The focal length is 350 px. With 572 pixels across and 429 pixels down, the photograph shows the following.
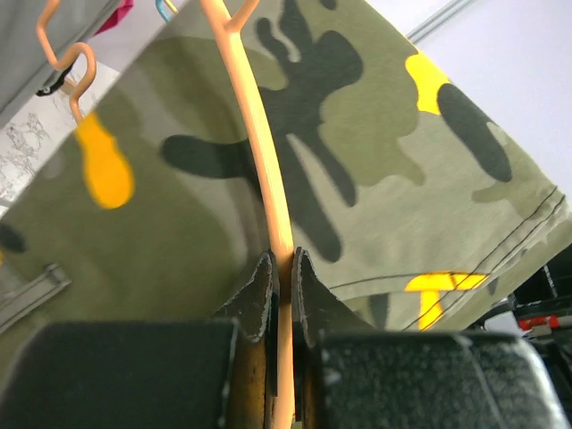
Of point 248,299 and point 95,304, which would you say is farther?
point 95,304

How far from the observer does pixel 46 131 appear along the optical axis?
1.906ft

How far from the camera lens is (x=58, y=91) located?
2.100 ft

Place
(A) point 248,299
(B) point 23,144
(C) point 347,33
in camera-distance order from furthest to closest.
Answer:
(B) point 23,144
(C) point 347,33
(A) point 248,299

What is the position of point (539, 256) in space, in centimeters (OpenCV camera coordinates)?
(13.9, 2.3, 19.3)

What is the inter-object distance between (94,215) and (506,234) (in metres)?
0.205

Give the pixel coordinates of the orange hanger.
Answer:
(260, 134)

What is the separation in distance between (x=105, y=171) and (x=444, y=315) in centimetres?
17.6

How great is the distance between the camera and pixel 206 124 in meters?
0.152

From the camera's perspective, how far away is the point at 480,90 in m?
0.889

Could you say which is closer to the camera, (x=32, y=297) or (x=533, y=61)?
(x=32, y=297)

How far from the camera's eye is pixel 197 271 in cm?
15.2

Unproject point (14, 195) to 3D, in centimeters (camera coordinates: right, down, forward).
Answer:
(-39.2, -2.9, 49.1)

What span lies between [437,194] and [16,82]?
1.218ft

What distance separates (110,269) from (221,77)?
0.098 m

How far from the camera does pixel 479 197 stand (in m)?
0.180

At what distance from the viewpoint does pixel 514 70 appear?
853mm

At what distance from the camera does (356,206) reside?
0.165 meters
